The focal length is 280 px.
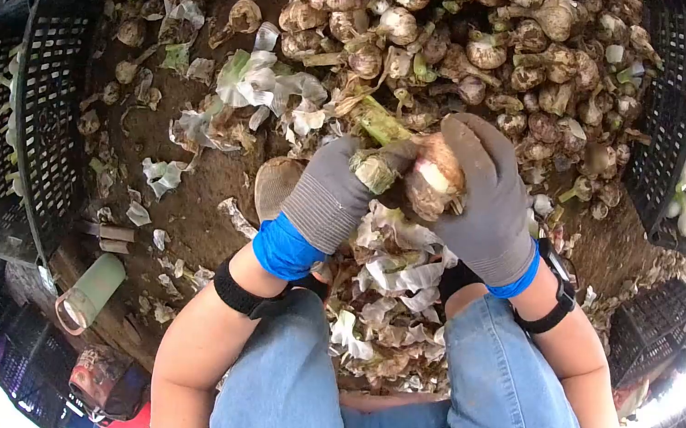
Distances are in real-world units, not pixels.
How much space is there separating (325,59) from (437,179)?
0.692 ft

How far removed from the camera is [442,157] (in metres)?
0.185

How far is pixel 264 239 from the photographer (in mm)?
204

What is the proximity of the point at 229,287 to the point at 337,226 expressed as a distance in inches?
3.94

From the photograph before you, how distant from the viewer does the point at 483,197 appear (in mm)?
173

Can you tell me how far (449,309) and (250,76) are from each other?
15.31 inches

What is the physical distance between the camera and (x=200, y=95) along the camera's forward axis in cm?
36.0

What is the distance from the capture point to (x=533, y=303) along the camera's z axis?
212 mm

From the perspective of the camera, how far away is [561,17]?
0.187 metres

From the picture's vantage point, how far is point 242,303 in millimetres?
206

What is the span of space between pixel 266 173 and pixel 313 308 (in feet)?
0.620

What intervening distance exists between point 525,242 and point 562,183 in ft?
1.229

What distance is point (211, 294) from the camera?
20.7cm

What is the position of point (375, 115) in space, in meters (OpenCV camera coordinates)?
(0.023, -0.073, 0.198)

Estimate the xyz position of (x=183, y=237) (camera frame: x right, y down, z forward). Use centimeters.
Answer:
(-31.8, 4.5, 49.3)

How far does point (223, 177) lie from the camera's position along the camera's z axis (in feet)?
1.398

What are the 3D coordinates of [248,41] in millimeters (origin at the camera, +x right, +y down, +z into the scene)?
(-134, -235, 318)
